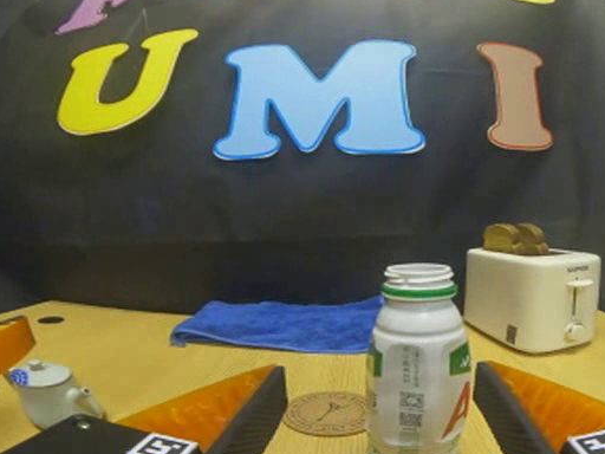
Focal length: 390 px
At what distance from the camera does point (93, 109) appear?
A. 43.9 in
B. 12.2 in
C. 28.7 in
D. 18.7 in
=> C.
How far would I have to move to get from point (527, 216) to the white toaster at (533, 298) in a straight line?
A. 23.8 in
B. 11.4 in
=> B.
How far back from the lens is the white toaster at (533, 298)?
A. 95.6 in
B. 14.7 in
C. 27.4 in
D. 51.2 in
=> B.
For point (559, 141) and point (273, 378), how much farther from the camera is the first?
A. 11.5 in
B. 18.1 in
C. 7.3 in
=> B.
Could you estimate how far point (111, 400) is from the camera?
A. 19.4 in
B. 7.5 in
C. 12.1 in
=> C.
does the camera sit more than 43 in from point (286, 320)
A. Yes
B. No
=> B.
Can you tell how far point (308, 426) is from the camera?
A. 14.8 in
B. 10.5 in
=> B.
